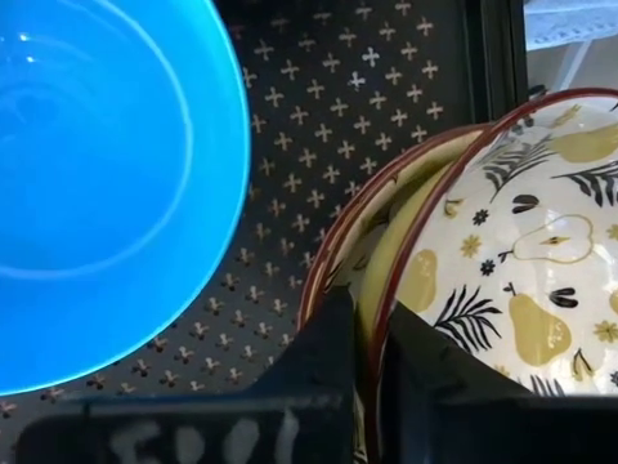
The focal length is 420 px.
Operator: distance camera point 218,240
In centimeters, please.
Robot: around 10.6 centimeters
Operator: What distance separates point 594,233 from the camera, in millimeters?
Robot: around 133 millimeters
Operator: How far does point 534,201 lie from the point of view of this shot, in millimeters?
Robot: around 129 millimeters
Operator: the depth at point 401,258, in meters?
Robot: around 0.085 meters
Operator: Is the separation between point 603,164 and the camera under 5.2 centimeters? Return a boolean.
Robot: false
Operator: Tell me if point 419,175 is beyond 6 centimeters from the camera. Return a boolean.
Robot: true
